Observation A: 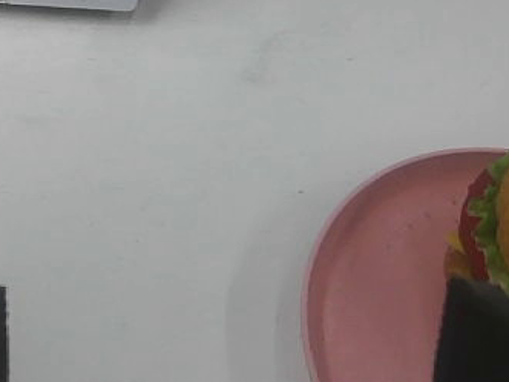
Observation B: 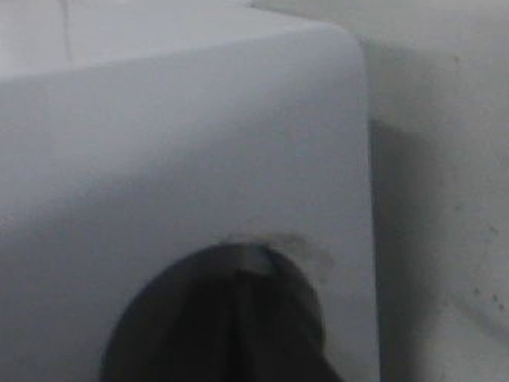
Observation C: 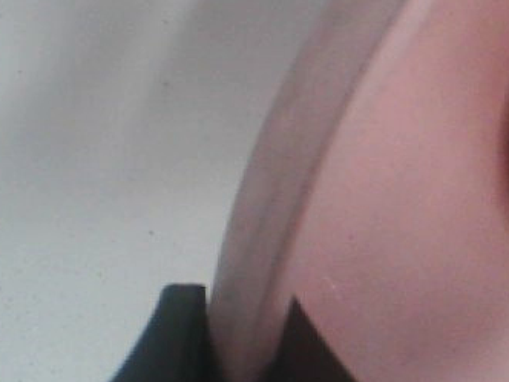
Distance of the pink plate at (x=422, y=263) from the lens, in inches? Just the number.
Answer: 5.1
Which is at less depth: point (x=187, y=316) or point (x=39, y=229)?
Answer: point (x=187, y=316)
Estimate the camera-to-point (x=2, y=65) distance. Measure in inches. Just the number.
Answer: 7.3
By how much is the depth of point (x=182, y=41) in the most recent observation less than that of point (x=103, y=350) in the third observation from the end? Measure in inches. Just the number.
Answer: 7.3
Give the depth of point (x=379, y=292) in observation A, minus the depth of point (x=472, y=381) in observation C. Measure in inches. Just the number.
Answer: 10.4
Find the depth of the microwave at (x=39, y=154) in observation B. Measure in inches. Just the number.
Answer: 3.7
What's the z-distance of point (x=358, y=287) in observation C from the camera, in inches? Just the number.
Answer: 4.9
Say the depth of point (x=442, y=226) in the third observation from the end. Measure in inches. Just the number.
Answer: 17.2
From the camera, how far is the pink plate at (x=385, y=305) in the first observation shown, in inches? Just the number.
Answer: 15.9
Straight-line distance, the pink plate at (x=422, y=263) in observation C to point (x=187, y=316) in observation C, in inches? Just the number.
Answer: 1.8
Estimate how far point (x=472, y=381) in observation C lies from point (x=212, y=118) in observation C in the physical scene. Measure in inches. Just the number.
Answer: 4.1
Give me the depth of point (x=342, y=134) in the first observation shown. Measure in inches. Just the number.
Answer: 18.8
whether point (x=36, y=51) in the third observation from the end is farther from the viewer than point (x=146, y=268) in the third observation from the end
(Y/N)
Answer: Y.
